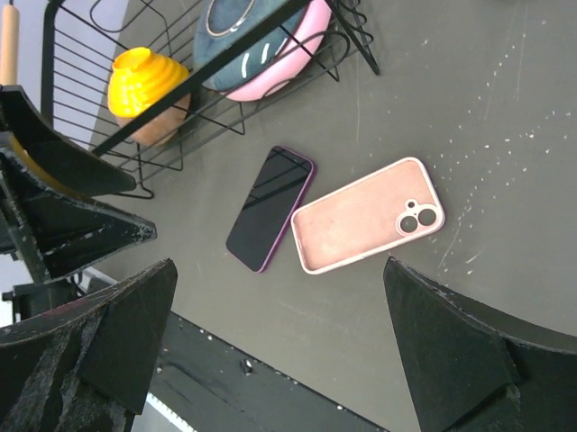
Along the viewing direction, how far away is the phone located at (285, 175)? Use a full sentence. Answer: The camera is separated from the phone located at (285, 175) by 16.5 in.
The length of the phone located at (285, 175) is what? Use a full sentence. Answer: Along its longest axis, the phone located at (285, 175) measures 5.8 in.
What is the depth value of the yellow pot located at (145, 76)? Use a full sentence. Answer: In camera coordinates, the yellow pot located at (145, 76) has a depth of 18.4 in.
